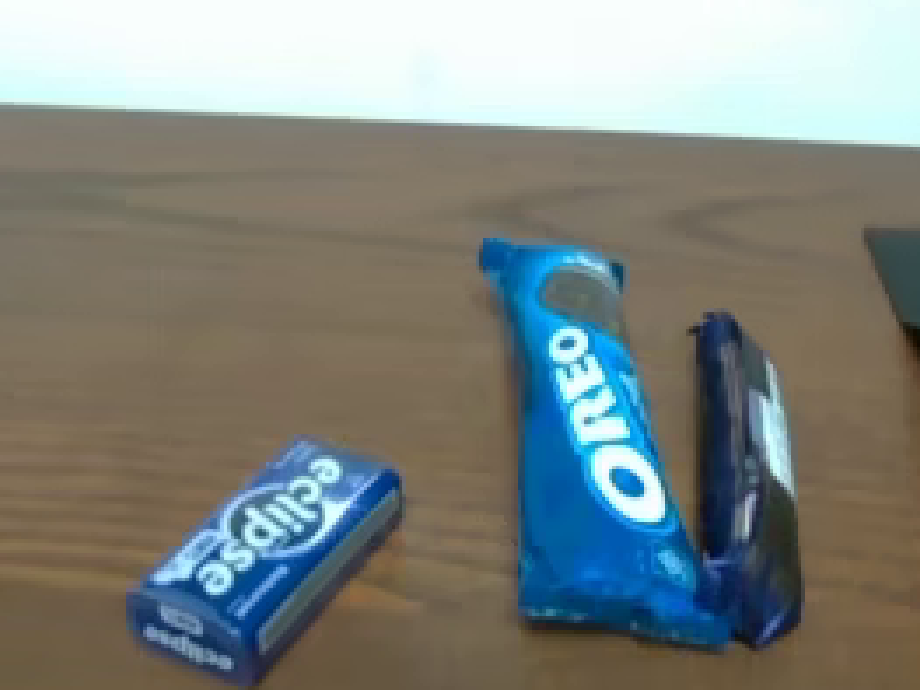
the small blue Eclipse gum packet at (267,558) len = 3 inches
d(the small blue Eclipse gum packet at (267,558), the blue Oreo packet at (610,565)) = 4 inches
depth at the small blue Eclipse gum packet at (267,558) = 12 inches
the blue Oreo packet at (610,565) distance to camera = 12 inches
